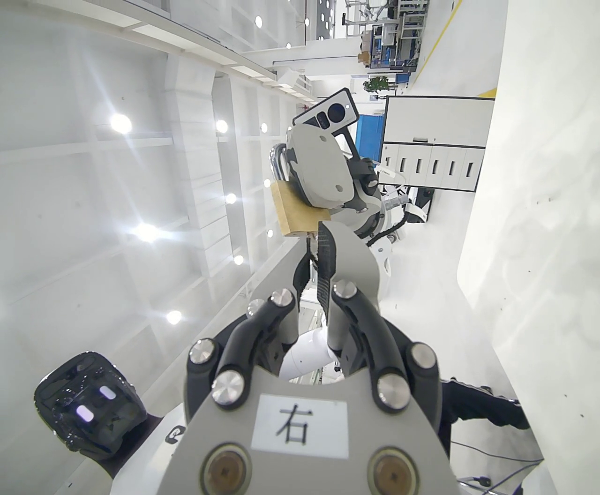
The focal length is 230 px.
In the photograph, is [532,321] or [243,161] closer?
[532,321]

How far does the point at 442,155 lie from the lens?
57.39 inches

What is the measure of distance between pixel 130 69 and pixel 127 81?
0.18m

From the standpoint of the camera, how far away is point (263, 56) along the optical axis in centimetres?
467.2

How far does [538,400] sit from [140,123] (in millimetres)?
4054

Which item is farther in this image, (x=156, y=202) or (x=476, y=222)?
(x=156, y=202)

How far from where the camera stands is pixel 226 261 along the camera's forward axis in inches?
170.65

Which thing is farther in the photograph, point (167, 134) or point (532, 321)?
point (167, 134)

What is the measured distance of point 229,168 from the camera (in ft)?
14.26

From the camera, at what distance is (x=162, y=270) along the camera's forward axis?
328.5 cm

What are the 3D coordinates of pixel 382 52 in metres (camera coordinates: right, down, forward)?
(1.568, -3.647, 4.379)

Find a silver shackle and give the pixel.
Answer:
(275, 161)

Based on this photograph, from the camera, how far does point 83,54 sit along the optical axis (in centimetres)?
222.2

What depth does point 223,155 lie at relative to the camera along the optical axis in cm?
426.7

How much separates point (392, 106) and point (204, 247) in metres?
3.49

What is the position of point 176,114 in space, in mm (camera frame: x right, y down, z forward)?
(-1891, -1748, 3184)

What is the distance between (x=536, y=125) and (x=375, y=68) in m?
5.41

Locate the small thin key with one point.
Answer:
[307,241]

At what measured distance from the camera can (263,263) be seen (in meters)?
5.47
